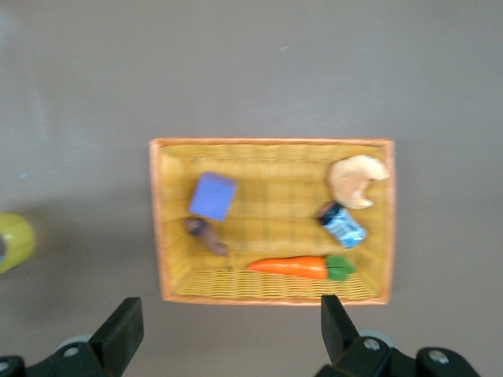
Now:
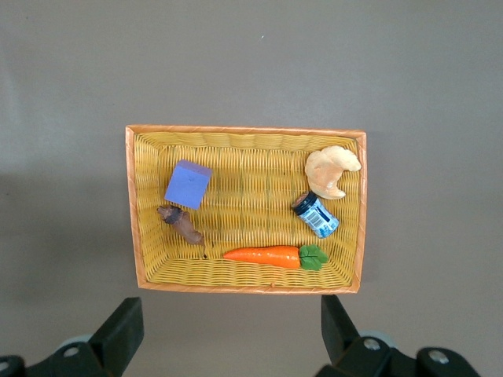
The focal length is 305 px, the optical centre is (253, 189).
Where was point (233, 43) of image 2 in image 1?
[256, 55]
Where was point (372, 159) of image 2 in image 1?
[398, 167]
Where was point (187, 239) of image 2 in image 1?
[211, 250]
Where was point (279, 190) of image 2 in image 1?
[303, 200]
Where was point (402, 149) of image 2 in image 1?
[427, 157]
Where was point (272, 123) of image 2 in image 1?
[295, 133]
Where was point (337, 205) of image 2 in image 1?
[363, 214]
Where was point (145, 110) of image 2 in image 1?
[169, 123]
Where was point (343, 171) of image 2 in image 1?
[369, 180]
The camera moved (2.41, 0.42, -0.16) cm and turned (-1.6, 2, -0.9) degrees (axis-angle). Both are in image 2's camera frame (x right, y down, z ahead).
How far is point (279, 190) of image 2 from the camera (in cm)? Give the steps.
Match in image 1: (303, 200)
Lens distortion: small
Without the rotation = (303, 200) rotated by (1.6, -2, 0.9) degrees = (292, 192)
Shift in x = 292 − 279 = 13 px
Pixels from centre = 292 − 253 = 39 px
Depth = (focal length × move right − pixels from centre × move ahead) / shift = (305 × 2.41 − 39 × (-0.16)) / 13 = (735.05 − (-6.24)) / 13 = 741.29 / 13 = 57.0 cm
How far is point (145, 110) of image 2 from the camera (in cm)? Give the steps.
Match in image 1: (169, 123)
Lens distortion: small
Without the rotation = (169, 123) rotated by (1.6, -2, 0.9) degrees = (158, 112)
Shift in x = 158 − 145 = 13 px
Pixels from centre = 158 − 253 = -95 px
Depth = (focal length × move right − pixels from centre × move ahead) / shift = (305 × 2.41 − (-95) × (-0.16)) / 13 = (735.05 − 15.2) / 13 = 719.85 / 13 = 55.4 cm
